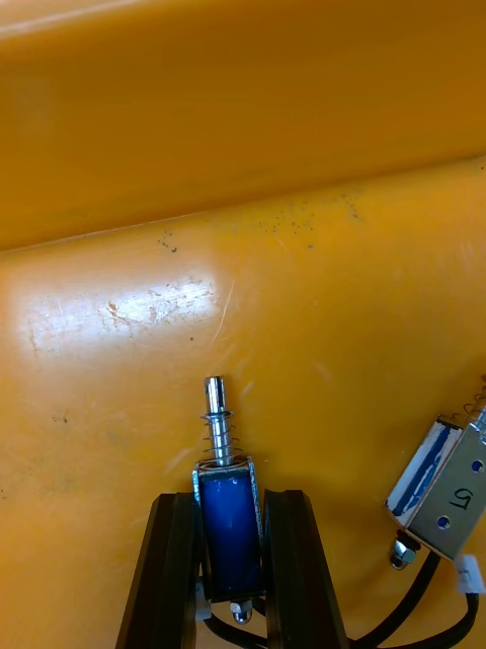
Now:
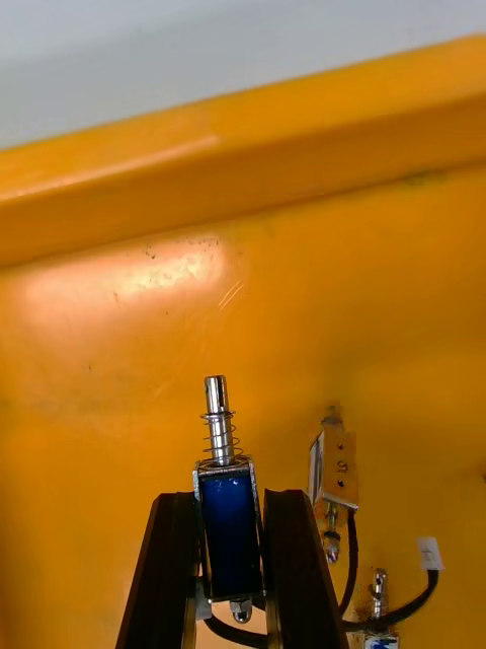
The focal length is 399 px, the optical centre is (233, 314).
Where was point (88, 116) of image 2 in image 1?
hidden
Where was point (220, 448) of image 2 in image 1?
moved
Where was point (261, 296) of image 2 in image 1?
[340, 312]
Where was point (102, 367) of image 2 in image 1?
[87, 420]
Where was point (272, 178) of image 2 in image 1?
[397, 99]
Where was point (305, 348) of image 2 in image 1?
[409, 394]
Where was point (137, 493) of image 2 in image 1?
hidden
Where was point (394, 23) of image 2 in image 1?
out of view
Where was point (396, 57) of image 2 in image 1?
out of view
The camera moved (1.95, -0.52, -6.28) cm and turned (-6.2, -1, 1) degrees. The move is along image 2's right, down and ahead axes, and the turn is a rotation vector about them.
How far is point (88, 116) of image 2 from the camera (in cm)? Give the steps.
Match in image 1: hidden, so can't triangulate
Depth by eye ~ 17.7 cm
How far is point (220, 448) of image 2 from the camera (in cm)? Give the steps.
Match in image 1: it moved, so can't triangulate
Depth by eye ~ 10.2 cm
